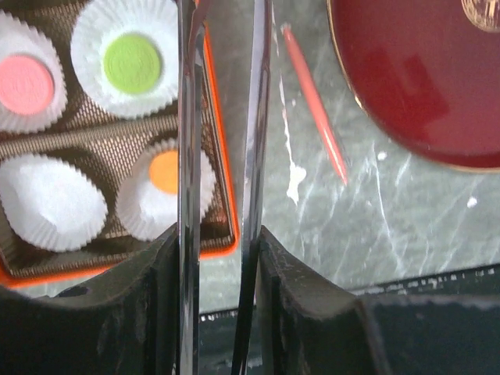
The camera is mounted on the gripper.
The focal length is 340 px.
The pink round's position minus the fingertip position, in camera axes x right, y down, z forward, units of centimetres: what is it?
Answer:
(-16.0, -10.3, 11.2)
